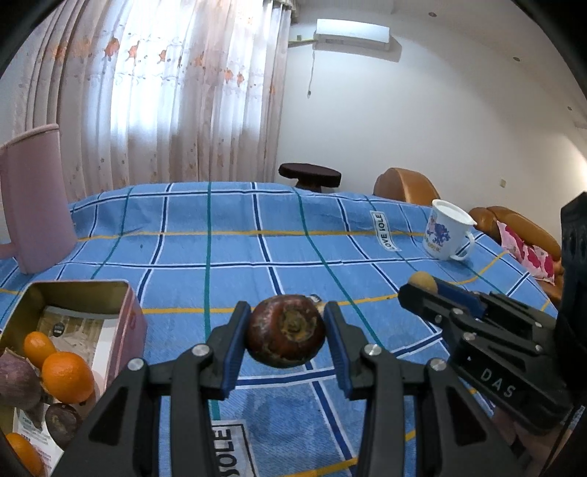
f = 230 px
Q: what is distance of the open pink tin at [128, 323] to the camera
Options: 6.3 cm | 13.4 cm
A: 13.4 cm
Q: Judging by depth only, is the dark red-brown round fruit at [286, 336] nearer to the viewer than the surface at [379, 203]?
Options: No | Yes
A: Yes
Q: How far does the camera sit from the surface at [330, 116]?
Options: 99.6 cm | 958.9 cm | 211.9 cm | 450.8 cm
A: 211.9 cm
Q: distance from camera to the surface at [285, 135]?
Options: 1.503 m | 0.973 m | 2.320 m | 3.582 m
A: 2.320 m
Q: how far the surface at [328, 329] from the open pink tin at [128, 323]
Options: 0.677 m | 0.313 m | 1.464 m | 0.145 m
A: 0.145 m
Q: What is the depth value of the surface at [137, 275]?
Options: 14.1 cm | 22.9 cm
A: 22.9 cm
